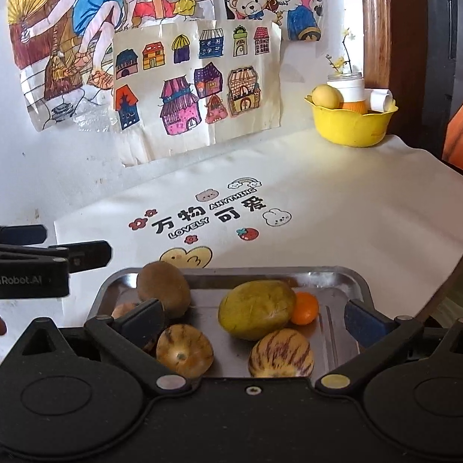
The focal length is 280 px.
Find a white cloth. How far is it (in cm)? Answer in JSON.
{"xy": [344, 208], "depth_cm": 41.8}
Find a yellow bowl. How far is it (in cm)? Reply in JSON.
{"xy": [356, 125], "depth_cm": 51.8}
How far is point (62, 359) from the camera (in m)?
0.06
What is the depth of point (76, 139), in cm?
41.3
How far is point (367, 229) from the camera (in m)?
0.38
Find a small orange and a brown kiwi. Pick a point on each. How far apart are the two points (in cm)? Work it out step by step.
Small orange: pixel (304, 308), depth ~ 25.5 cm
Brown kiwi: pixel (163, 289), depth ~ 26.1 cm
Gap in the image plane ~ 13.6 cm
Depth gap = 26.1 - 25.5 = 0.6 cm
Distance = sqrt(gap in the image plane**2 + depth gap**2) = sqrt(13.6**2 + 0.6**2) = 13.6 cm
